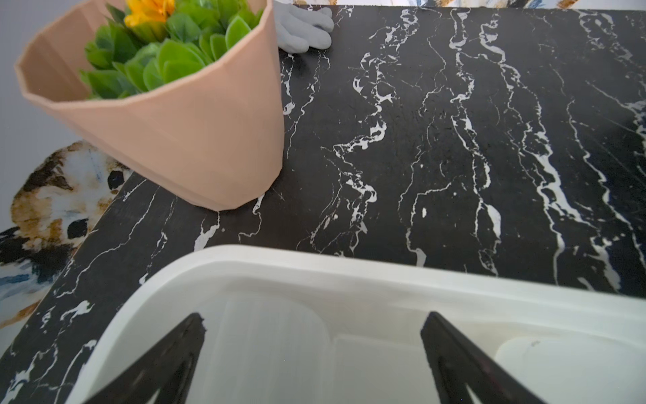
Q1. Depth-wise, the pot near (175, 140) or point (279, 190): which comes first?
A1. The pot near (175, 140) and point (279, 190) differ in depth, and the closer of them is the pot near (175, 140).

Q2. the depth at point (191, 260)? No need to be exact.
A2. Point (191, 260) is at a depth of 0.11 metres.

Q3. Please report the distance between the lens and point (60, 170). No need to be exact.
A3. From the viewpoint of this photo, point (60, 170) is 0.24 metres away.

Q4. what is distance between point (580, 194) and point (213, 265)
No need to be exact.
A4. Going straight from point (580, 194) to point (213, 265) covers 0.28 metres.

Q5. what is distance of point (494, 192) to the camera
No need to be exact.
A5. In camera coordinates, point (494, 192) has a depth of 0.19 metres.

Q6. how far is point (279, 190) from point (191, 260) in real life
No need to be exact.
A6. The segment joining point (191, 260) and point (279, 190) has a length of 0.11 metres.

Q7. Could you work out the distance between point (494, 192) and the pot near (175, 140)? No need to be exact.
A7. The vector from point (494, 192) to the pot near (175, 140) has a length of 0.24 metres.

